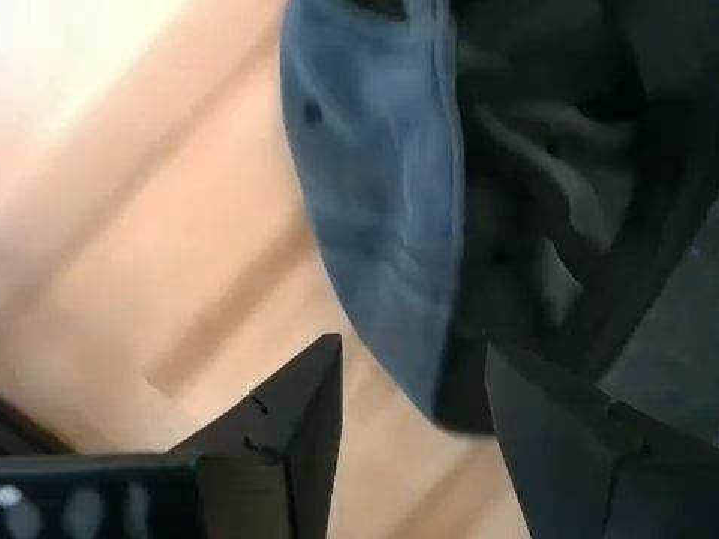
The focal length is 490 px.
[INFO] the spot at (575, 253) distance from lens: 21.6 cm
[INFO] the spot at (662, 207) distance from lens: 21.1 cm
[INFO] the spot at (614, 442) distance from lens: 6.2 cm
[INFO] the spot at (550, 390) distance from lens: 7.9 cm
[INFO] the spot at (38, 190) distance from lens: 20.2 cm
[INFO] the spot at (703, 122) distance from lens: 20.0 cm
